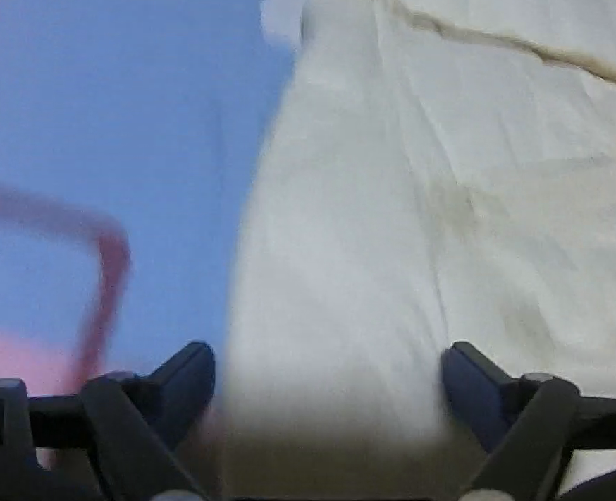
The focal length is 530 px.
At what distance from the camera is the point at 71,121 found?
0.734 feet

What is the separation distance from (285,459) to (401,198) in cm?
11.0

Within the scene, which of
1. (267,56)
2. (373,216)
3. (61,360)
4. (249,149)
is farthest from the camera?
(267,56)

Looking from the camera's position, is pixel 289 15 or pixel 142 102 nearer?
pixel 142 102

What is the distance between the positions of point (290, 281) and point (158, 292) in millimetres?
50

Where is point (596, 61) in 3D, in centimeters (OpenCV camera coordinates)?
(19.6, -12.9, 30.2)

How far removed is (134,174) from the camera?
21.4cm

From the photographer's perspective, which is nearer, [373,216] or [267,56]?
[373,216]

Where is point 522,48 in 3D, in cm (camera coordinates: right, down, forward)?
(14.1, -13.4, 30.7)

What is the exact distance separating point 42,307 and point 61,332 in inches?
0.51

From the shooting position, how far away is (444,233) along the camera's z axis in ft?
0.67

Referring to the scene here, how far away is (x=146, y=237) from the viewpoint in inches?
7.81

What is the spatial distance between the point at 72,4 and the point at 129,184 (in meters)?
0.15

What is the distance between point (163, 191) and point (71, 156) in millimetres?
47

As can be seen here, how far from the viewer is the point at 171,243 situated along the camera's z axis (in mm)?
199

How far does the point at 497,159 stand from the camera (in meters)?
0.24

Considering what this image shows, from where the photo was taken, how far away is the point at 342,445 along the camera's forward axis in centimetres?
14.2

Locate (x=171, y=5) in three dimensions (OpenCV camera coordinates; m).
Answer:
(-0.086, -0.150, 0.291)

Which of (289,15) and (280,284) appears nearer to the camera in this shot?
(280,284)

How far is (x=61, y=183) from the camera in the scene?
0.668 ft

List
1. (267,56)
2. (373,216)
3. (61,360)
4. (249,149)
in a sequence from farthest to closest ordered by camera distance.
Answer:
1. (267,56)
2. (249,149)
3. (373,216)
4. (61,360)

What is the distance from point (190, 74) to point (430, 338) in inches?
7.15

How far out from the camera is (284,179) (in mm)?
200
